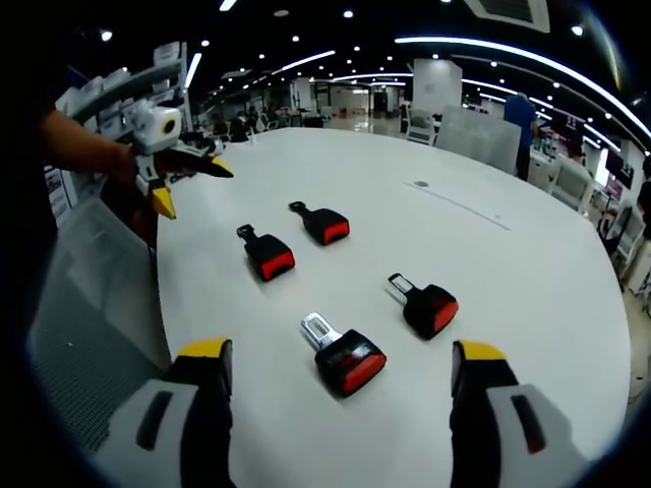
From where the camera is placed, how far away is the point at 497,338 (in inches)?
6.94

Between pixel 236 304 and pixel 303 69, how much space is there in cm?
744.2

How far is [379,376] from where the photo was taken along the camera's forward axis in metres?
0.167

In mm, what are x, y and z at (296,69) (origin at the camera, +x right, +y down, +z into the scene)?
(-1163, -5649, 4909)

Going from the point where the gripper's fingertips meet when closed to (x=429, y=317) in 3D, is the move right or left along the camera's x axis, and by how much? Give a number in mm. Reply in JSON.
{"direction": "right", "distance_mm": 88}

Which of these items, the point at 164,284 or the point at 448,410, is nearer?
the point at 448,410

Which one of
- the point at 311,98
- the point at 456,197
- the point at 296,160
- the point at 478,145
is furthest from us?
the point at 311,98

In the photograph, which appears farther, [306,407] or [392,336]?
[392,336]

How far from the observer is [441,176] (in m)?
0.566

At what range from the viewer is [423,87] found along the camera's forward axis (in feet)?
13.035

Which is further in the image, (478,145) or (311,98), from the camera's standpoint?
(311,98)

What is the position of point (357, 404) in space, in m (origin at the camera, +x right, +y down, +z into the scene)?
(0.020, 0.132, 0.148)

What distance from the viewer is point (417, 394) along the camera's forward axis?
0.486 ft

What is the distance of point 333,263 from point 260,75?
751.1 centimetres

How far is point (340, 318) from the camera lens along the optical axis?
221mm

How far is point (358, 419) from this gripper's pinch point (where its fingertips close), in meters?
0.082

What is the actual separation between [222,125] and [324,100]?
10.550ft

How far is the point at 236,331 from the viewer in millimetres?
206

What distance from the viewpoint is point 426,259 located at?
0.286 meters

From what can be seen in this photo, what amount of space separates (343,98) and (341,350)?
23.072ft

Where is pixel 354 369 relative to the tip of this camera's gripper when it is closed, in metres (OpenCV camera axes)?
(0.012, 0.033, 0.024)

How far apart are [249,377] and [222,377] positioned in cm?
11.7

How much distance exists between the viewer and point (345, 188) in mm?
485

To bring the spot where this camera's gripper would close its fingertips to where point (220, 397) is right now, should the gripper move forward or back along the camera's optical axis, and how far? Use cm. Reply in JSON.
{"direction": "back", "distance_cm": 6.1}

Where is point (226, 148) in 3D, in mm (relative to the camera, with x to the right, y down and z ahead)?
(-684, -642, 1141)

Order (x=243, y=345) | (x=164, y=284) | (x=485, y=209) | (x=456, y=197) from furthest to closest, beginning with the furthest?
(x=456, y=197) → (x=485, y=209) → (x=164, y=284) → (x=243, y=345)

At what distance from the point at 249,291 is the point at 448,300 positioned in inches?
9.06
